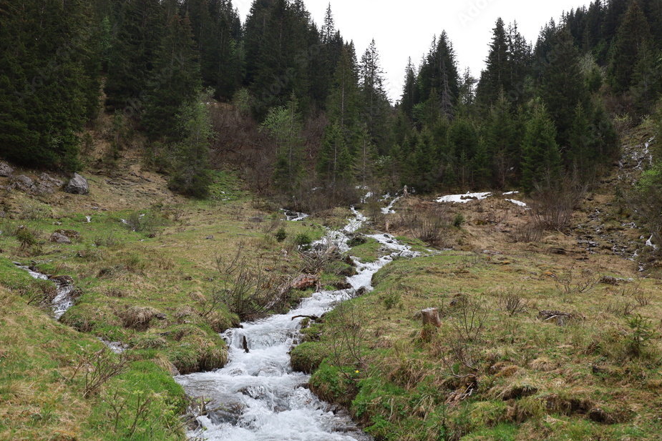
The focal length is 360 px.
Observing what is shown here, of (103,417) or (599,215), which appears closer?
(103,417)

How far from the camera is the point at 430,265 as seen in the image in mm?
20629

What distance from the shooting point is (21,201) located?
73.2 ft

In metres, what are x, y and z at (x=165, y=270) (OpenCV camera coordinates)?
(-7.22, 2.18, 15.96)

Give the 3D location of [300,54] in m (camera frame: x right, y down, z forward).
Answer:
(-5.36, -29.77, 64.40)

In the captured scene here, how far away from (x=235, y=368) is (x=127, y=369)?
296cm

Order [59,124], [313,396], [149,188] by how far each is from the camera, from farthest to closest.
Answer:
[149,188] → [59,124] → [313,396]

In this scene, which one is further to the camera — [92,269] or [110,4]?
[110,4]

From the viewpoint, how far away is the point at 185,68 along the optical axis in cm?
4689

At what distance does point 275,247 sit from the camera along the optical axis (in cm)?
2279

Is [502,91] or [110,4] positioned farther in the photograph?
[110,4]

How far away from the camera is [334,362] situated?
9.62 metres

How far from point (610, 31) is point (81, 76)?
9908 centimetres

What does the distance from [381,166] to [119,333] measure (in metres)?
47.3

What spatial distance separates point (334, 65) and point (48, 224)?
219 feet

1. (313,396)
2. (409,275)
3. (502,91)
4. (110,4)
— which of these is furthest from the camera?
(110,4)

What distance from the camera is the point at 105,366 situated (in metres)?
7.02

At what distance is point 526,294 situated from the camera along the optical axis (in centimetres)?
1393

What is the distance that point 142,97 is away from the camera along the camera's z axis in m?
45.1

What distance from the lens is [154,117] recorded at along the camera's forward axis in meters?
43.0

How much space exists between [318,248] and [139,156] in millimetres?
27838

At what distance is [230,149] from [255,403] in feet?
154

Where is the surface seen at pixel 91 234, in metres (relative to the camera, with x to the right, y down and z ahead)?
(-13.40, 0.74, 20.43)
